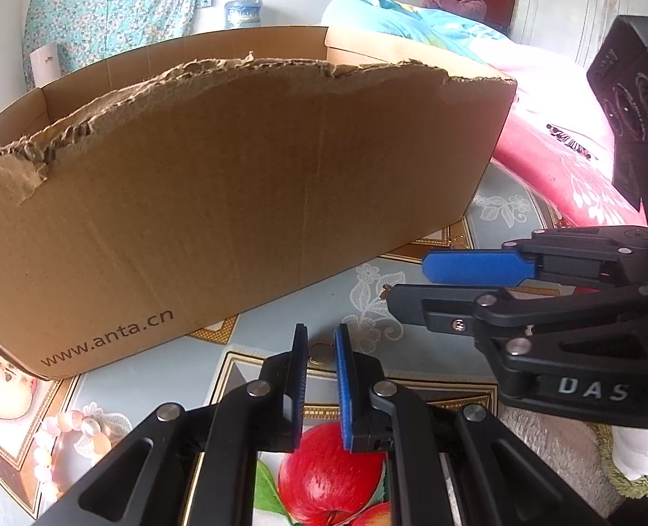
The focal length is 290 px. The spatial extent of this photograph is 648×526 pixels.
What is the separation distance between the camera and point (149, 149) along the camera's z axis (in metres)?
0.061

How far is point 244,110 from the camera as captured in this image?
0.068 meters

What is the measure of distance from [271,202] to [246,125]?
0.032 metres

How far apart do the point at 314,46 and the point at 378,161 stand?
0.769 ft

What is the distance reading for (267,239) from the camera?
112 millimetres

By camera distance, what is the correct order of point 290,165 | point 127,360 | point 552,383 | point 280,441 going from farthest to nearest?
point 127,360 > point 290,165 > point 280,441 > point 552,383

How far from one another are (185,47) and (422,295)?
27.6 centimetres

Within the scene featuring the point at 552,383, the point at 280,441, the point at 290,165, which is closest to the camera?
the point at 552,383

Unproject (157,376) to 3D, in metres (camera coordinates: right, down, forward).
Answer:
(-0.076, 0.052, 0.111)

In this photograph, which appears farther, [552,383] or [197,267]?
[197,267]

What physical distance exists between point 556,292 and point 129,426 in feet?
0.875

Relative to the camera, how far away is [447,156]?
0.442 feet

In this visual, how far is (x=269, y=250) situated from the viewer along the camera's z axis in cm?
11.7

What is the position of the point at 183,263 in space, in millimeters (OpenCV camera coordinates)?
(-50, 0, 96)

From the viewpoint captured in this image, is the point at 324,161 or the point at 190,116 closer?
the point at 190,116

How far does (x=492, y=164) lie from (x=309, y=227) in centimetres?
23.8

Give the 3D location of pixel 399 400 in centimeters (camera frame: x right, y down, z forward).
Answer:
(2.1, 3.8, 7.4)

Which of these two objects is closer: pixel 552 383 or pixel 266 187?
pixel 552 383

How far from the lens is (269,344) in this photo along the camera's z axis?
130 mm

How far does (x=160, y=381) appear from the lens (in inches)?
4.34

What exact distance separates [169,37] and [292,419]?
2217 mm

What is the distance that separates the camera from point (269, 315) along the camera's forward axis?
0.140 m

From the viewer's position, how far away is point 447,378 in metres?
0.123
